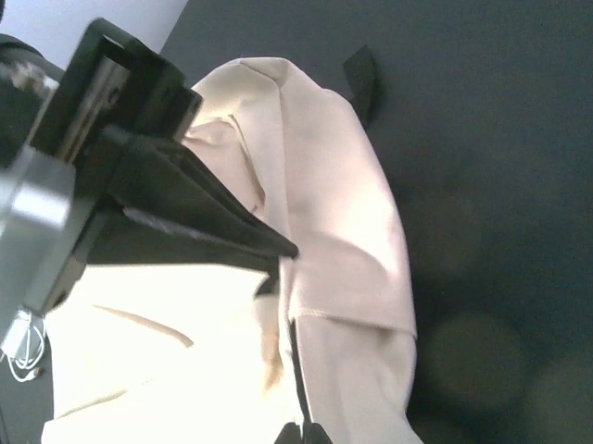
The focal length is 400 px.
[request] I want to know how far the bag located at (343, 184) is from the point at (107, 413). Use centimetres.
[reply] 19.5 cm
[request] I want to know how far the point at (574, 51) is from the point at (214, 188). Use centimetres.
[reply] 22.1 cm
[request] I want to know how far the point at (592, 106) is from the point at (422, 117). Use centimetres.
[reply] 9.6 cm
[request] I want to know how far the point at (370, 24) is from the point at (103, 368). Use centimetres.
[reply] 32.5 cm
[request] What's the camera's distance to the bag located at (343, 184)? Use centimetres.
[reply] 21.4 cm
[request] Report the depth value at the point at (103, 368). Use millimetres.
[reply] 250 mm
